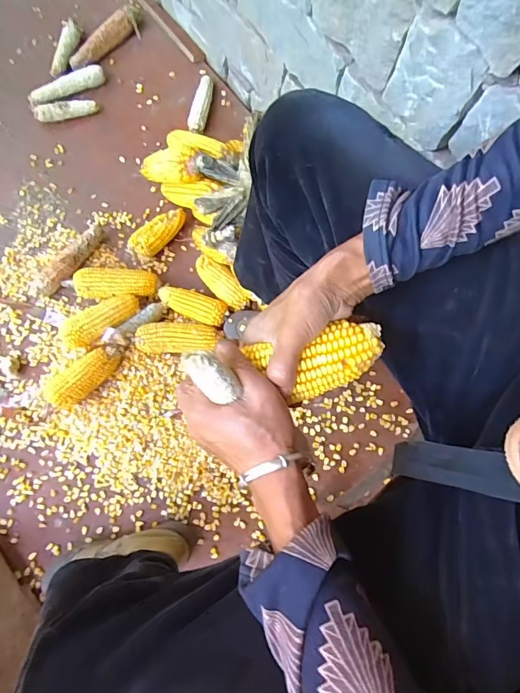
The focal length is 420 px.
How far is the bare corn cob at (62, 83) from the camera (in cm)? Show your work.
Opposite edges: (28, 99), (104, 73)
Actual span ≈ 18.2 cm
Span in pixels = √((104 − 28)² + (99 − 73)²) = 80 px
Distance from the camera = focal length × actual span / span in pixels = 420 × 18.2 / 80 = 95.5 cm
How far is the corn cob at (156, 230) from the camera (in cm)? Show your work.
Opposite edges: (133, 254), (183, 210)
Actual span ≈ 13.5 cm
Span in pixels = √((183 − 133)² + (254 − 210)²) = 67 px
Distance from the camera = focal length × actual span / span in pixels = 420 × 13.5 / 67 = 84.6 cm
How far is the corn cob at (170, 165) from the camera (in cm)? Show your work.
Opposite edges: (140, 173), (195, 171)
Actual span ≈ 10.3 cm
Span in pixels = √((195 − 140)² + (173 − 171)²) = 55 px
Distance from the camera = focal length × actual span / span in pixels = 420 × 10.3 / 55 = 78.7 cm
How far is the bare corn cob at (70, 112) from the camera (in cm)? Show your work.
Opposite edges: (34, 117), (98, 104)
Actual span ≈ 14.5 cm
Span in pixels = √((98 − 34)² + (117 − 104)²) = 65 px
Distance from the camera = focal length × actual span / span in pixels = 420 × 14.5 / 65 = 93.7 cm
